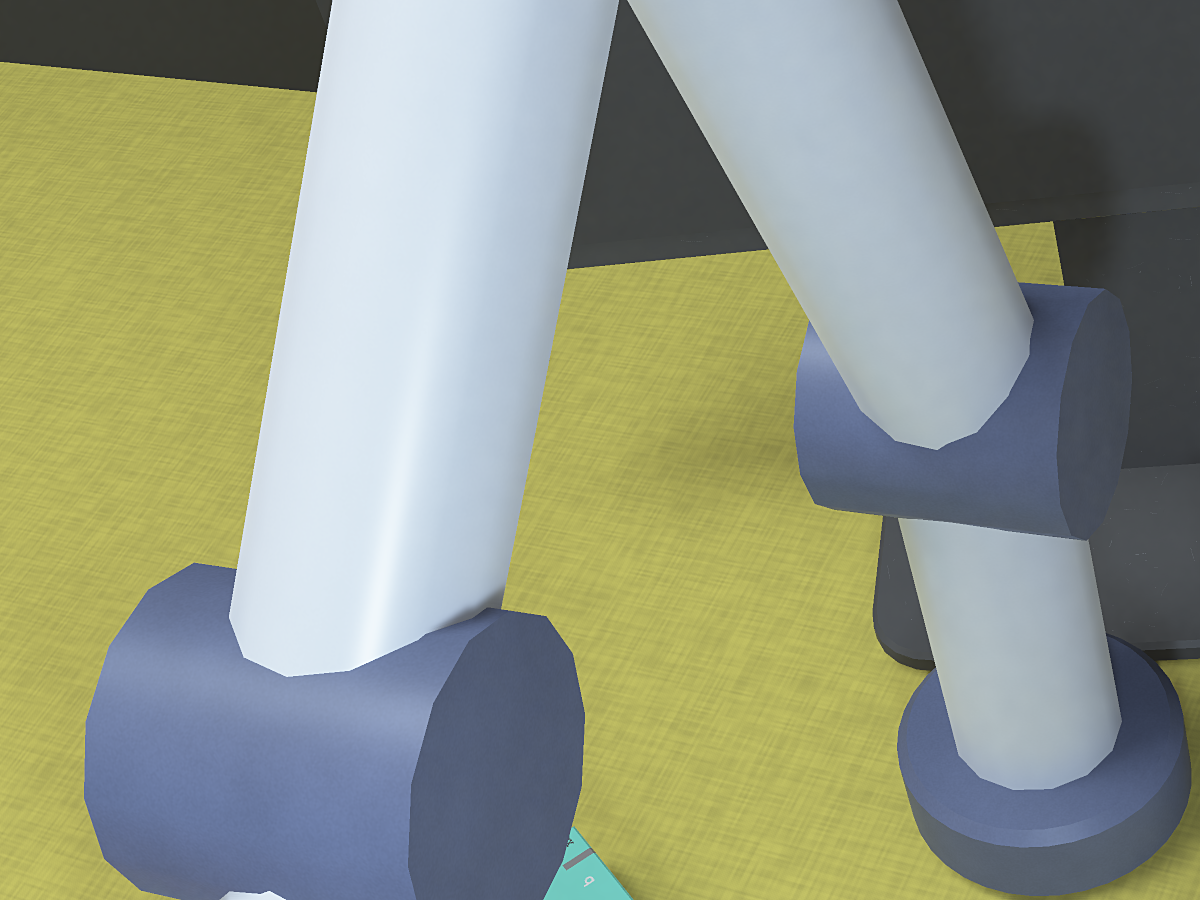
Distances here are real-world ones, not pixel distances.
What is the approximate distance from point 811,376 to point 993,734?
6.13 inches

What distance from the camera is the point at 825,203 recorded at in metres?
0.614

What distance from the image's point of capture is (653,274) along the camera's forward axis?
3.726ft

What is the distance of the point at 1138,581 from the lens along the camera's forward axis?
916mm

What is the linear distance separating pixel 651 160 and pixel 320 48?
1.509ft

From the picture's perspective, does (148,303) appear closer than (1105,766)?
No

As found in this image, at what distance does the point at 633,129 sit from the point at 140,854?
40.8 cm

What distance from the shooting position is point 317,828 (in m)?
0.498

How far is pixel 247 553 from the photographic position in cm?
51.7

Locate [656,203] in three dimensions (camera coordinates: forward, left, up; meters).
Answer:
(0.890, -0.020, 0.088)

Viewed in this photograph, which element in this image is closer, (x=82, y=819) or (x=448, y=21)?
(x=448, y=21)

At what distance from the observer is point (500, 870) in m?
0.523

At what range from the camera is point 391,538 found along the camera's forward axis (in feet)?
1.635

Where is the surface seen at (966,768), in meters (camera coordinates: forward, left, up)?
(0.843, -0.123, -0.107)

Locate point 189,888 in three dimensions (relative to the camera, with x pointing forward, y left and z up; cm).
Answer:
(53.1, 8.7, -9.3)

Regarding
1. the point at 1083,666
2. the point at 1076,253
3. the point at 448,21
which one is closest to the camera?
the point at 448,21

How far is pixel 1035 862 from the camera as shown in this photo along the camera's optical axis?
2.703 feet

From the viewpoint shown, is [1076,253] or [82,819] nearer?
[1076,253]

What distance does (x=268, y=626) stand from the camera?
20.06 inches

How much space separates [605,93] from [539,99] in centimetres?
37.9

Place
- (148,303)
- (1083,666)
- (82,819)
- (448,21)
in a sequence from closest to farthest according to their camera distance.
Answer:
(448,21), (1083,666), (82,819), (148,303)

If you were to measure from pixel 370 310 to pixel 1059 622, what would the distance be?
0.355 metres
